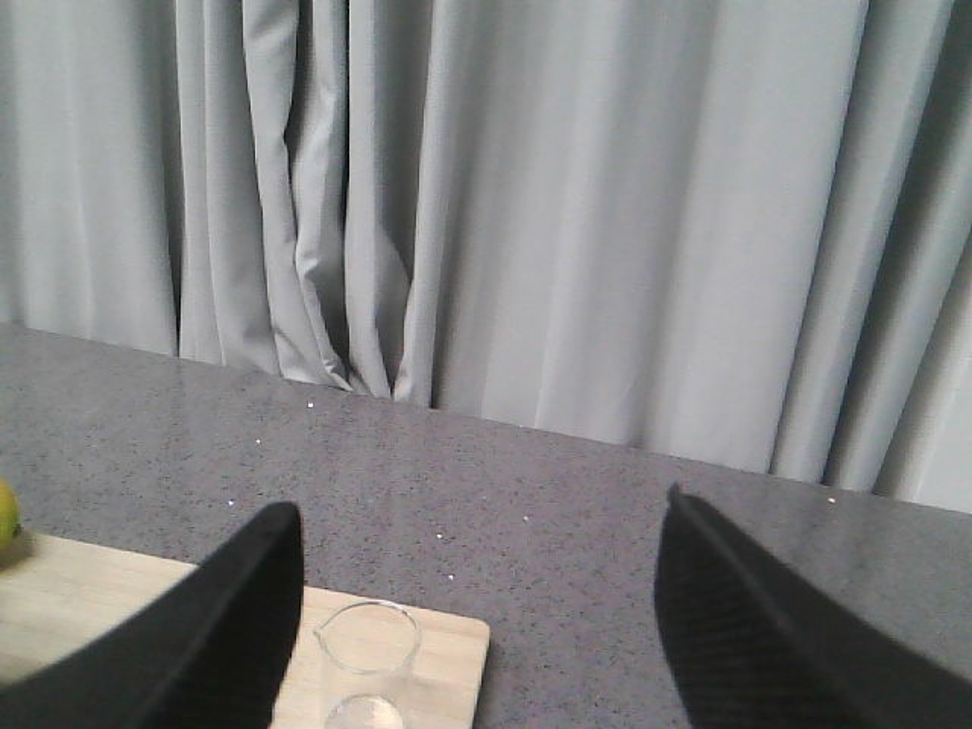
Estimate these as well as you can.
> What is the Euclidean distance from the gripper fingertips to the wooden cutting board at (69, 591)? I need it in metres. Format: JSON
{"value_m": 0.427}
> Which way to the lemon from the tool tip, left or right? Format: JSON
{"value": "left"}
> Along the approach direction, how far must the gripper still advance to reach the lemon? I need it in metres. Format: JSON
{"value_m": 0.297}
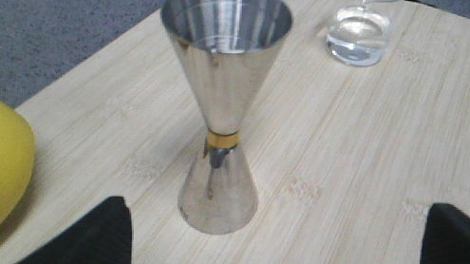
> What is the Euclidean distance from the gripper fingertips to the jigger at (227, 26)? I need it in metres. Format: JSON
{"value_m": 0.098}
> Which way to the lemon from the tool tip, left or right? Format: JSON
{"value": "left"}
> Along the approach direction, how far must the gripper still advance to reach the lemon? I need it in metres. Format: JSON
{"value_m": 0.085}
